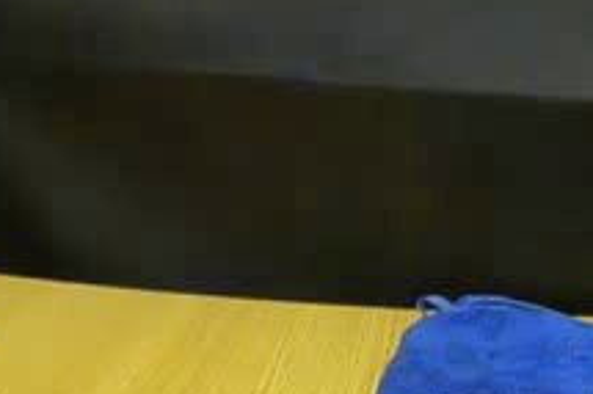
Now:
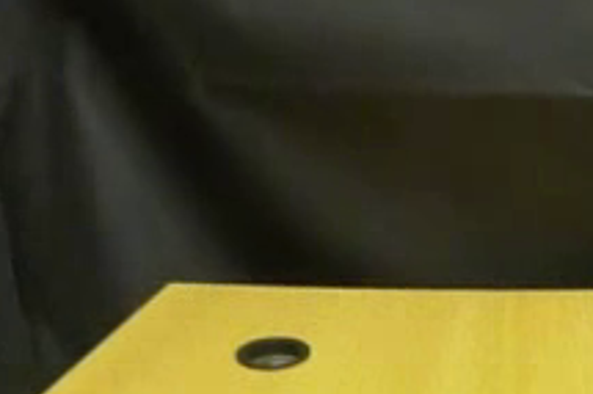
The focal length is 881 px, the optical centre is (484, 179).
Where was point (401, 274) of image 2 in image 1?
[125, 273]
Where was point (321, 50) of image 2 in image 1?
[59, 24]
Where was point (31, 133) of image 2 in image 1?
out of view
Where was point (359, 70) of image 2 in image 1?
[94, 46]
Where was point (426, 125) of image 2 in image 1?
[155, 109]
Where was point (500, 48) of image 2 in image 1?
[237, 28]
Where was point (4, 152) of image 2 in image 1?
out of view
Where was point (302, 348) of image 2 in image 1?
out of view
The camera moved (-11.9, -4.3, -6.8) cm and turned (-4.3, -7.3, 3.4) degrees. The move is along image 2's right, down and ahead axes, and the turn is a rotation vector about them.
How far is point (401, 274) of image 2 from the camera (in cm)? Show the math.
Same point in image 1: (125, 273)
Lens distortion: too large to triangulate
Depth: about 73.6 cm
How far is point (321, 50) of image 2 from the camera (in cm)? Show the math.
Same point in image 1: (59, 24)
Lens distortion: too large to triangulate
Depth: about 69.0 cm
